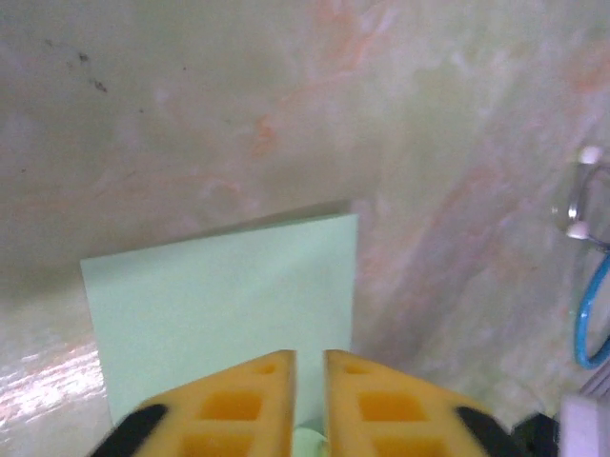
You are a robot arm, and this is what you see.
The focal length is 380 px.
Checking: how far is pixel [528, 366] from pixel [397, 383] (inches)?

12 inches.

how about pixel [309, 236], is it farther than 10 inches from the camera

No.

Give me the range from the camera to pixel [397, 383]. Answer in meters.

0.07 meters.

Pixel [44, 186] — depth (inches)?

4 inches.

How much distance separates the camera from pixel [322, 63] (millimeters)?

135 millimeters.

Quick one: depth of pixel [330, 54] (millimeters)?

136 millimeters.

